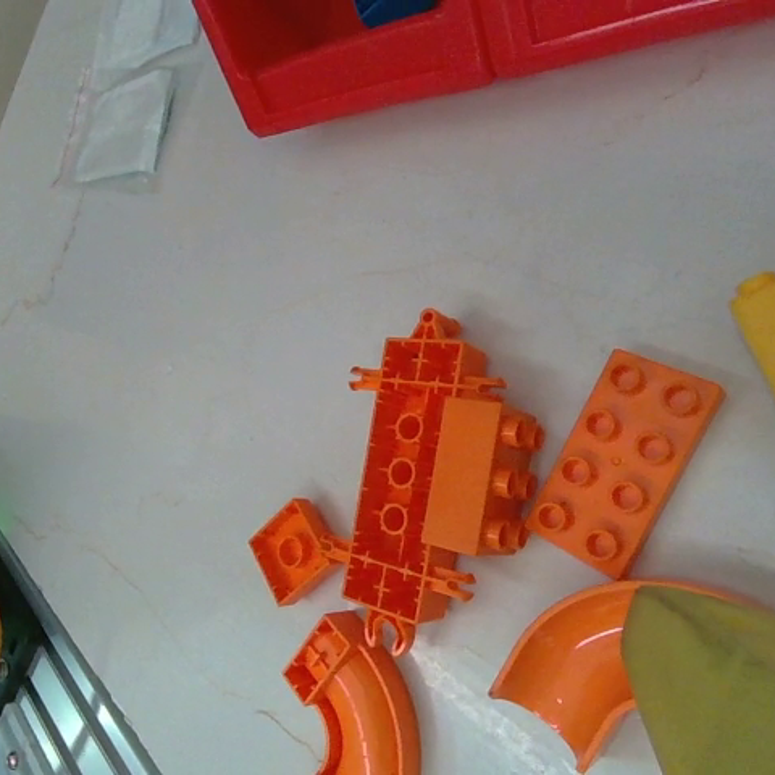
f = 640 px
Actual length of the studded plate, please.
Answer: about 2.5 inches
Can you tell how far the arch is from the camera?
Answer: about 8.8 inches
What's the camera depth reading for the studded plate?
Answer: about 7.4 inches
